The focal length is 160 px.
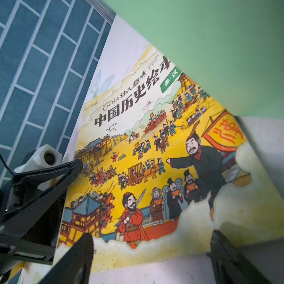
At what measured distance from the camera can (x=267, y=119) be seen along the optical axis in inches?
3.77

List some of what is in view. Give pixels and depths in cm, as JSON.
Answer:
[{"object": "yellow book", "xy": [164, 172], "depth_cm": 13.4}]

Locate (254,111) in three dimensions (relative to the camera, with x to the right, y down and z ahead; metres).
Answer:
(0.068, -0.017, 0.093)

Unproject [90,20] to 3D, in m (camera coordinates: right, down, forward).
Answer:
(-0.133, -0.295, 0.436)

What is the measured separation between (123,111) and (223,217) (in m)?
0.168

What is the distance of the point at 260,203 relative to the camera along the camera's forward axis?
83 millimetres

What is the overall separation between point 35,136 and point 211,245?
0.428m

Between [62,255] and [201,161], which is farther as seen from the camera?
[62,255]

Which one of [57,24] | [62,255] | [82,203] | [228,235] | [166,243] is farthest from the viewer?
[57,24]

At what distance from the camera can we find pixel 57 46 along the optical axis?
0.402 meters

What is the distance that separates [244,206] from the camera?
0.088m

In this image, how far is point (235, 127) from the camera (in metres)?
0.104

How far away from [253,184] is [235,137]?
3.0 cm

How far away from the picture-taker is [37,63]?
381 millimetres

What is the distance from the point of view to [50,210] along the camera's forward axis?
0.179m

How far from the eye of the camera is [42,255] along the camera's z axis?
15.7 centimetres

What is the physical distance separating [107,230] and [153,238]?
2.06 inches

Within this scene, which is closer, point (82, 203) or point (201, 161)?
point (201, 161)
